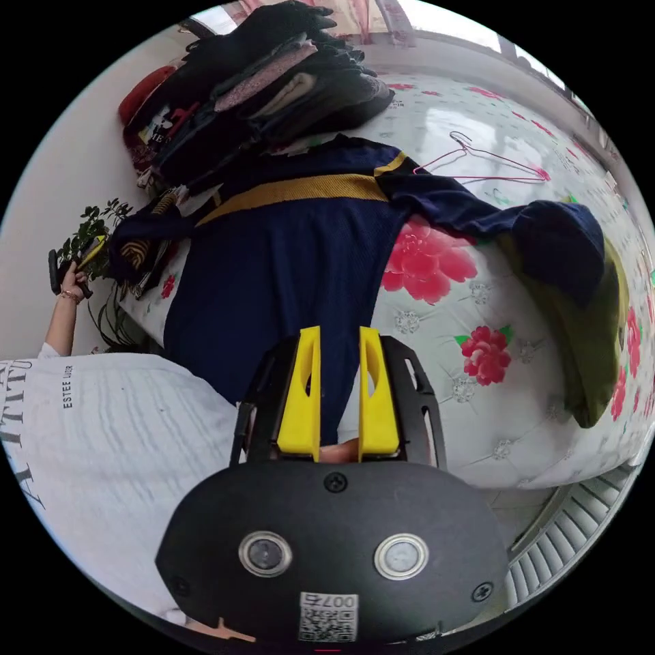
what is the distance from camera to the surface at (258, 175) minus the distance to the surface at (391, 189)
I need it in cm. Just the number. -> 12.7
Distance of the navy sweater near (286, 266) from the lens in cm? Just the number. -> 29.7
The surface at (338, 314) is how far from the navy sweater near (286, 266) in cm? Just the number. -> 12.1
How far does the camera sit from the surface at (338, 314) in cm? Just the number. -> 26.3
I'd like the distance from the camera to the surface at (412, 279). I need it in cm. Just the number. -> 24.5
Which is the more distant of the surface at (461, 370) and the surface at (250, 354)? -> surface at (250, 354)
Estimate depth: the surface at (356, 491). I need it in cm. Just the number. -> 4.2
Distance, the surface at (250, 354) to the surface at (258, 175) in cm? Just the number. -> 46.6
